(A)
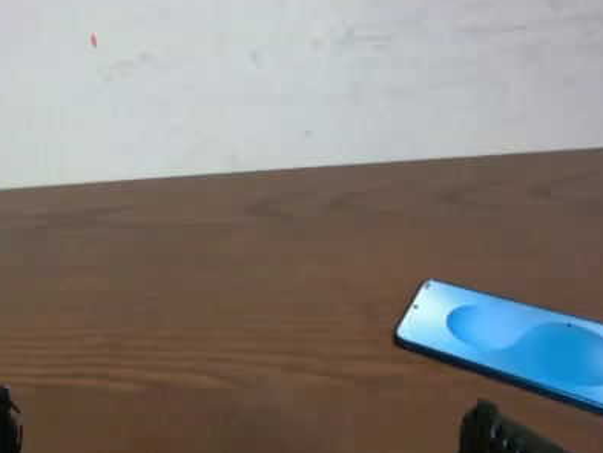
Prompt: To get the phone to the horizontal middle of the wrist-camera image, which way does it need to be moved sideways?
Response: left

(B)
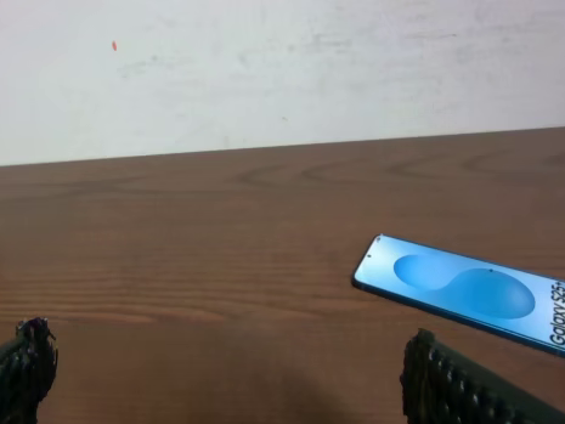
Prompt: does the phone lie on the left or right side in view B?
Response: right

